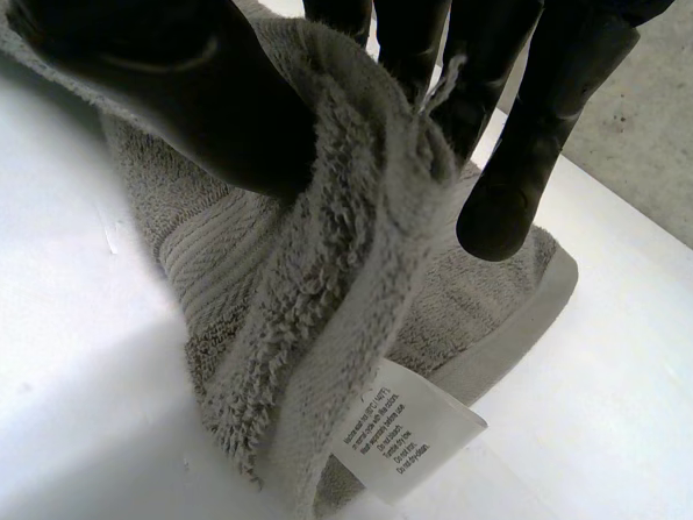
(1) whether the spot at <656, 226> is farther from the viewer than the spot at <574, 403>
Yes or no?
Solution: Yes
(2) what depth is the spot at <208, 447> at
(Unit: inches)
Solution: The distance from the camera to the spot at <208, 447> is 5.7 in.
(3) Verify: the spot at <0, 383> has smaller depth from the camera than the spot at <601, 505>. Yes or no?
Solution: Yes
